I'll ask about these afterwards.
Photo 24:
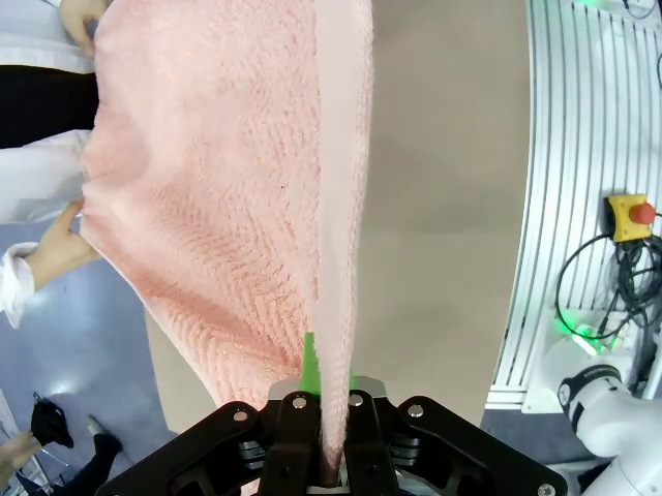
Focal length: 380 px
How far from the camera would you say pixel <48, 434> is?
1939 mm
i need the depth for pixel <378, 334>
541 mm
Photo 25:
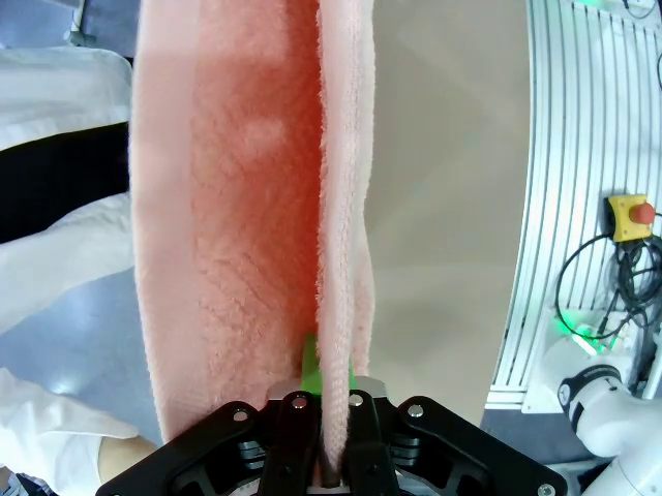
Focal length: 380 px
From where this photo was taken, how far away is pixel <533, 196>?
584 mm
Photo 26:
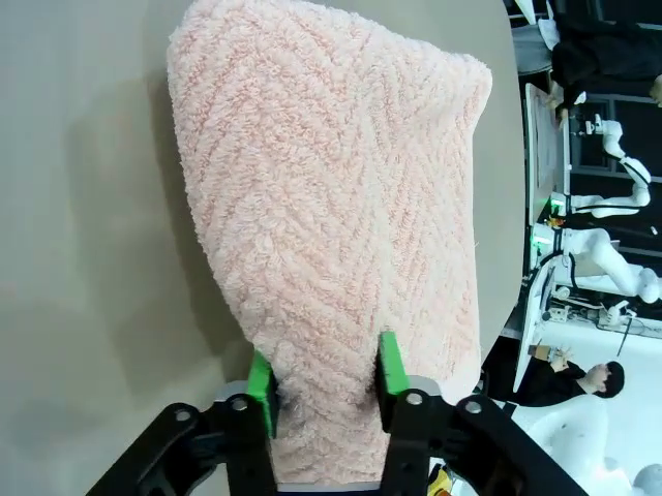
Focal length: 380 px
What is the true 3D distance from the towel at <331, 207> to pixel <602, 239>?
1767 mm
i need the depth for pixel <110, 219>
111 mm
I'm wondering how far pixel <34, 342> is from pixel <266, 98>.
109 mm
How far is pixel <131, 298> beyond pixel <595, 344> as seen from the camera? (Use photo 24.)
1124 mm
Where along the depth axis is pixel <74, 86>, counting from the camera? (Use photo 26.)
92 mm
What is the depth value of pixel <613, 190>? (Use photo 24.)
549 mm
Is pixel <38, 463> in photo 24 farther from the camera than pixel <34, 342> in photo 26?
yes
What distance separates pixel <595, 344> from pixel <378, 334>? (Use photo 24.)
422 mm
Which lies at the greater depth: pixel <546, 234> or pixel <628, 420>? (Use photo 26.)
pixel <628, 420>
